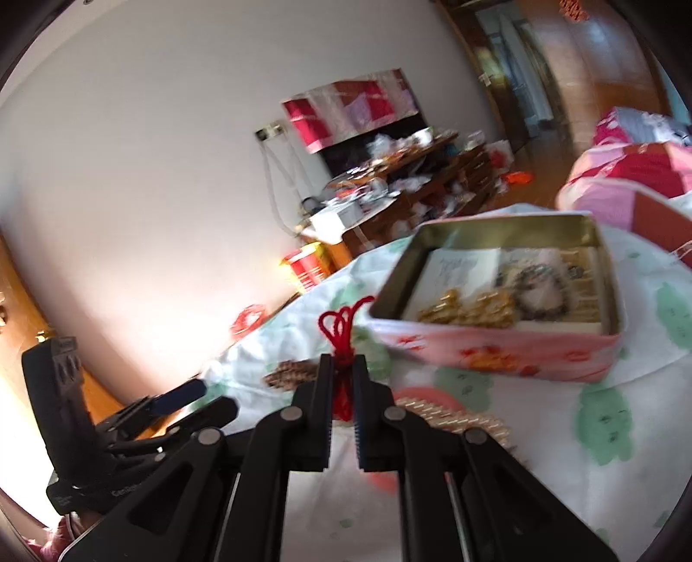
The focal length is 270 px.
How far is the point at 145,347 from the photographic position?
125.7 centimetres

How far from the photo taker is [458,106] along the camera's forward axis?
1747 millimetres

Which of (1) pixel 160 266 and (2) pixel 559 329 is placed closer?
(2) pixel 559 329

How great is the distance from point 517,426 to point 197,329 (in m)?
1.59

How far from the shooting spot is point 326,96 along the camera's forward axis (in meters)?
1.16

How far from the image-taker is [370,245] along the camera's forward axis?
47.75 inches

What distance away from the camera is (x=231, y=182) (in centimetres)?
127.1

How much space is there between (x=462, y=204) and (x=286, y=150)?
1.10 metres

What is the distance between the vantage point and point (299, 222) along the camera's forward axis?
1496 millimetres

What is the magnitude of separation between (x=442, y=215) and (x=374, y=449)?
158.8cm

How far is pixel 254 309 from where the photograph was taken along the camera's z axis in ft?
4.53

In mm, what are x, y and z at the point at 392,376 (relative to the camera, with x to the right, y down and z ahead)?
(45, 66, 204)

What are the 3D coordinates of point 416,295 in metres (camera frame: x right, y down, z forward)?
(0.079, 0.001, 0.258)

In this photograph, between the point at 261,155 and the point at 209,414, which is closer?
the point at 209,414

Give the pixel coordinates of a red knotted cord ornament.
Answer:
(342, 322)

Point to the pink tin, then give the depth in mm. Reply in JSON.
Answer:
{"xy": [498, 346], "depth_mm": 141}

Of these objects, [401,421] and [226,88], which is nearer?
[401,421]

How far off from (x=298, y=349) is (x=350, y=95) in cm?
154.1

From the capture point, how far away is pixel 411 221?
1.34 m
